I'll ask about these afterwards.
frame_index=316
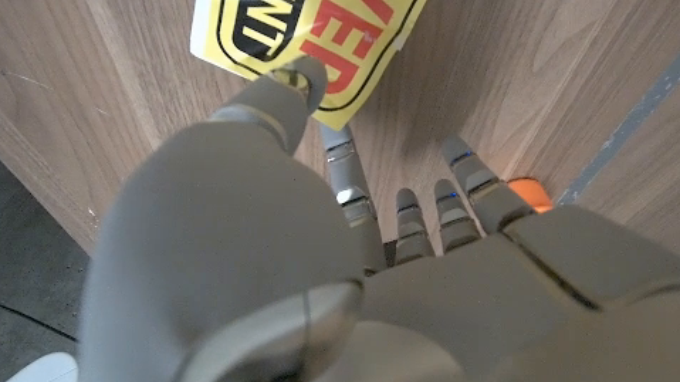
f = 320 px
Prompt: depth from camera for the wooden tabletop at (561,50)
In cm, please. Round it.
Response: 18 cm

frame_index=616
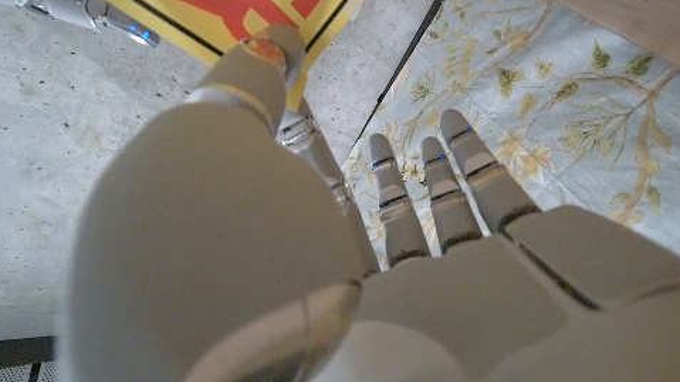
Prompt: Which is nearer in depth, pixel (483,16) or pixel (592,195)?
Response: pixel (592,195)

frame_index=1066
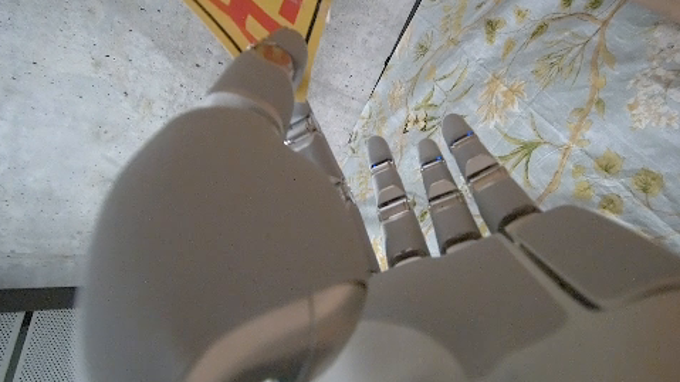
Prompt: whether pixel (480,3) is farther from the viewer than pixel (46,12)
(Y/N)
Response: N

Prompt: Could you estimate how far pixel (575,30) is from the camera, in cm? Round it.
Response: 45 cm

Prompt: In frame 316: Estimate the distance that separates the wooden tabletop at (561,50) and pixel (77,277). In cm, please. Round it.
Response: 109 cm

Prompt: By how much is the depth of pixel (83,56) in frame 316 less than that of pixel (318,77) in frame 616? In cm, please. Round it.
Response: 64 cm

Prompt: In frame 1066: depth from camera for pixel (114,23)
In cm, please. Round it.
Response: 76 cm

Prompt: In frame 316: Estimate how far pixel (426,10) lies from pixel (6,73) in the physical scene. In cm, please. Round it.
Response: 24 cm

